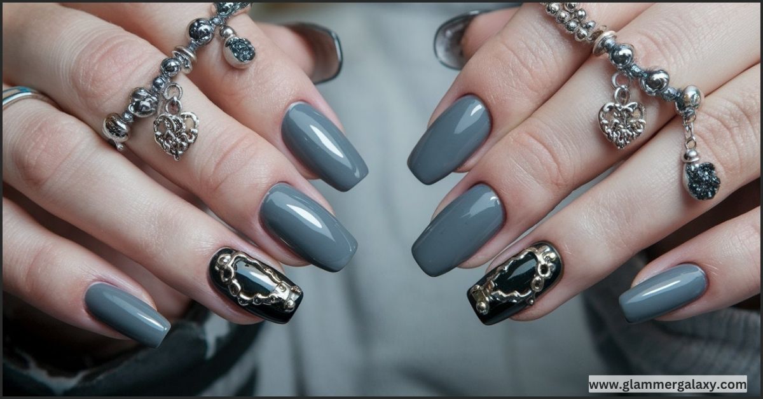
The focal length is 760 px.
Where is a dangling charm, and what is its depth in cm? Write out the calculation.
Position in the image: (175, 125)
Edge pixels: (173, 83), (177, 160)
Span in the image = sqrt((177 - 173)^2 + (160 - 83)^2) = 77 px
True span ≈ 1.6 cm
Distance from the camera = focal length * true span / span in the image = 760 * 1.6 / 77 = 15.8 cm
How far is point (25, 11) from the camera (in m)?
0.17
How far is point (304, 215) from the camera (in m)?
0.16
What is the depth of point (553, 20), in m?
0.16
